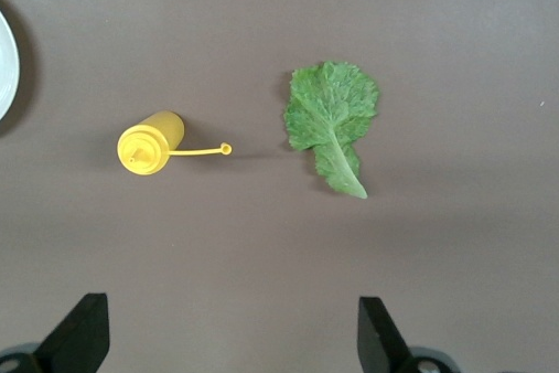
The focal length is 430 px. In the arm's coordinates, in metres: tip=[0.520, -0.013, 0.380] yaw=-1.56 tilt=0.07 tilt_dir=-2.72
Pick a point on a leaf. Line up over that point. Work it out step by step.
Leaf: pixel (330, 113)
Spot straight below the gripper: (246, 145)
Offset right in the image ~ 0.102 m
Offset up in the image ~ 0.041 m
Image right, in the arm's axes = (cos(yaw), sin(yaw)) = (cos(-1.56), sin(-1.56)) = (0.011, -1.000)
Image up, in the arm's axes = (-sin(yaw), cos(yaw)) = (1.000, 0.011)
Move = offset right * image right + offset up * image up = 0.102 * (0.011, -1.000) + 0.041 * (1.000, 0.011) = (0.042, -0.102) m
New position = tip + move = (0.520, -0.013) + (0.042, -0.102) = (0.562, -0.115) m
Distance to move = sqrt(0.042**2 + (-0.102)**2) = 0.110 m
Already lined up (within 0.02 m)? 0.110 >= 0.02, so no
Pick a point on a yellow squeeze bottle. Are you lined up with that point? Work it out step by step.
Yellow squeeze bottle: pixel (148, 144)
Spot straight below the gripper: (246, 145)
Offset right in the image ~ -0.087 m
Offset up in the image ~ 0.027 m
Image right, in the arm's axes = (cos(yaw), sin(yaw)) = (cos(-1.56), sin(-1.56)) = (0.011, -1.000)
Image up, in the arm's axes = (-sin(yaw), cos(yaw)) = (1.000, 0.011)
Move = offset right * image right + offset up * image up = -0.087 * (0.011, -1.000) + 0.027 * (1.000, 0.011) = (0.026, 0.087) m
New position = tip + move = (0.520, -0.013) + (0.026, 0.087) = (0.546, 0.074) m
Distance to move = sqrt(0.026**2 + 0.087**2) = 0.091 m
Lined up (within 0.02 m)? 0.091 >= 0.02, so no
